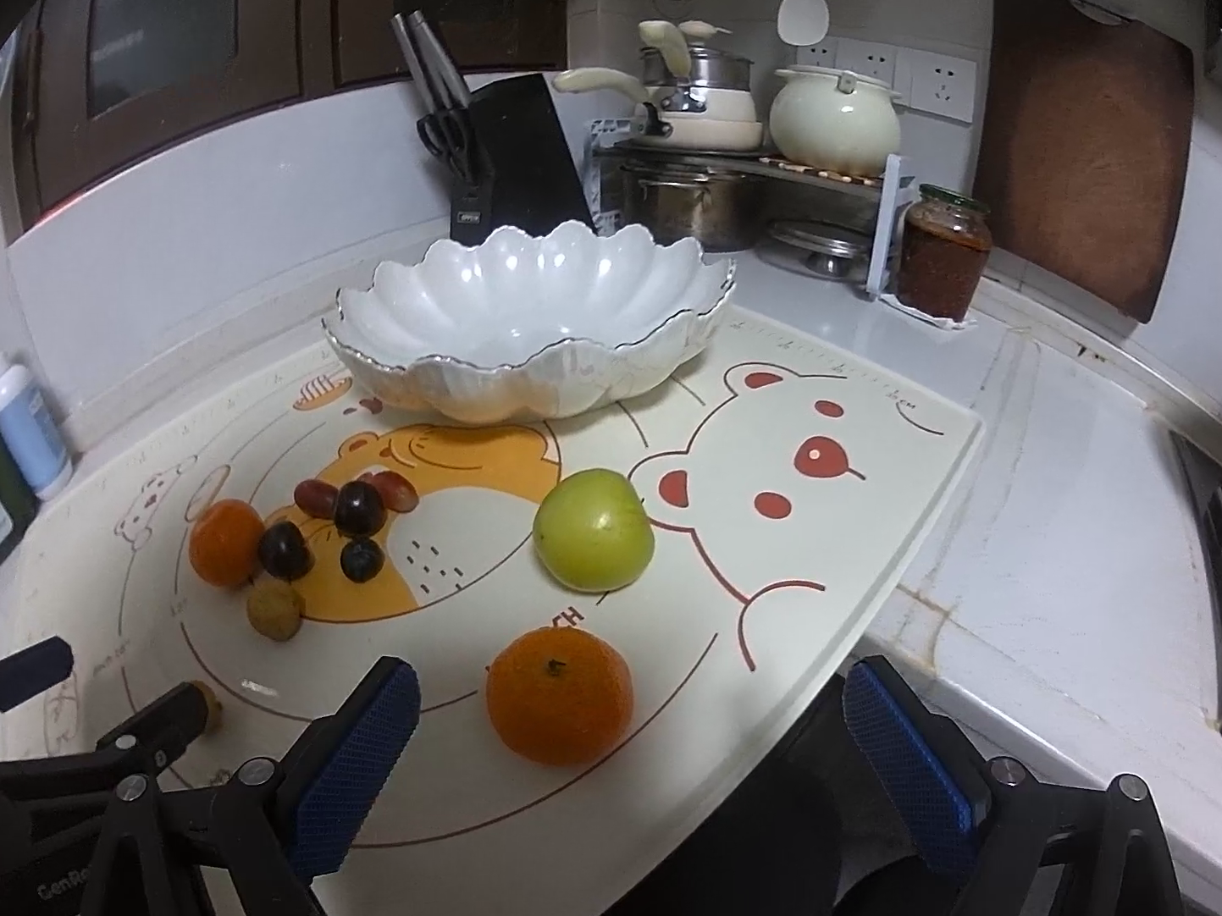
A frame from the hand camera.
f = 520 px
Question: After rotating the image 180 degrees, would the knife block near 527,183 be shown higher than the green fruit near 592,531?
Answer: no

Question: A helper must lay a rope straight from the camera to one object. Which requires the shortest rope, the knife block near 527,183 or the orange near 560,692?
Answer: the orange

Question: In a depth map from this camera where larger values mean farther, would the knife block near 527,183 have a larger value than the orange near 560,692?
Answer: yes

